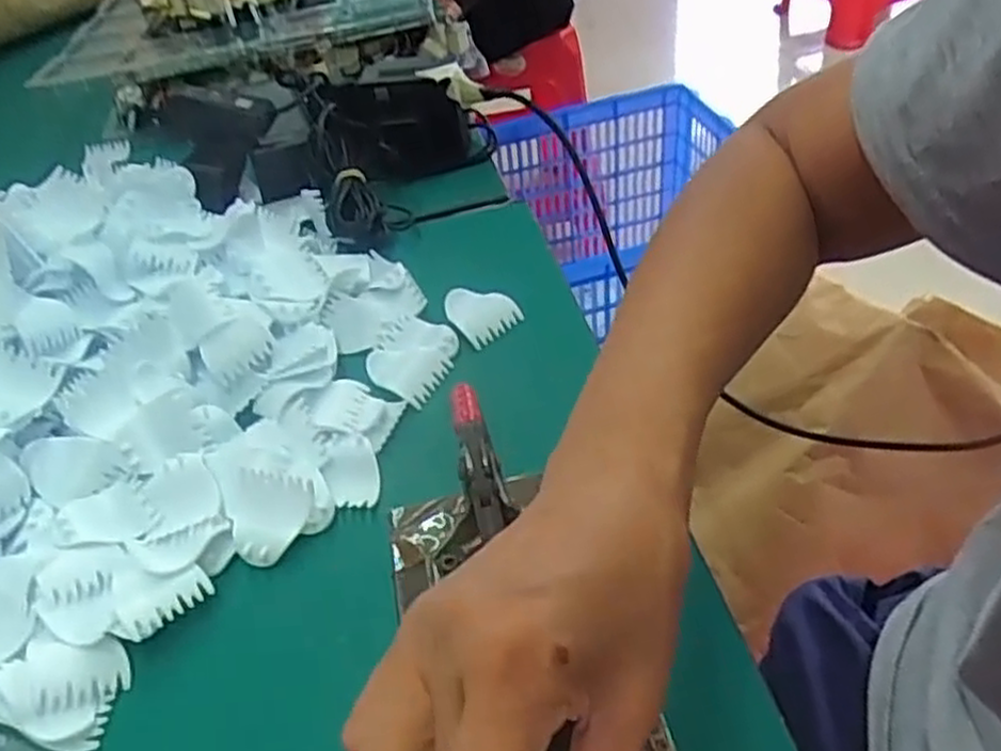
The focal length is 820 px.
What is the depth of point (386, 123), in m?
0.60
